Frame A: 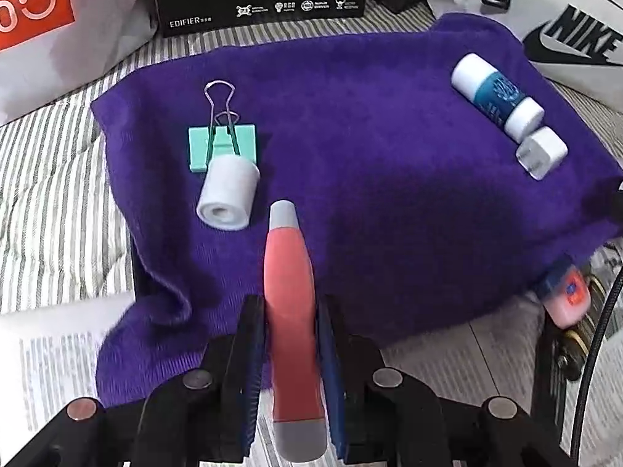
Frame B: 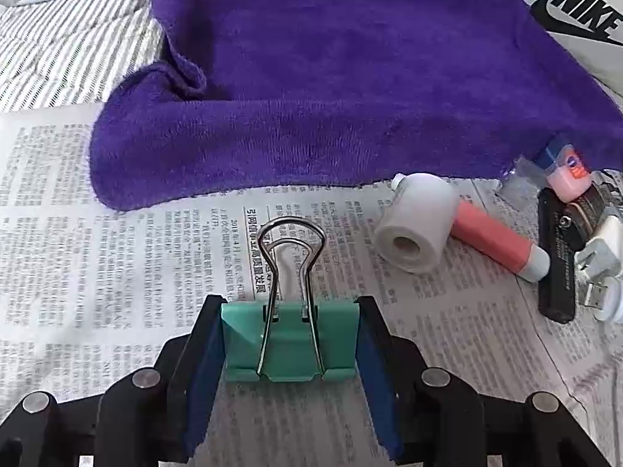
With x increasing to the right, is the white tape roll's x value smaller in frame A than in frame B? yes
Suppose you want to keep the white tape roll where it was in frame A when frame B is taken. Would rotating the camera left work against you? yes
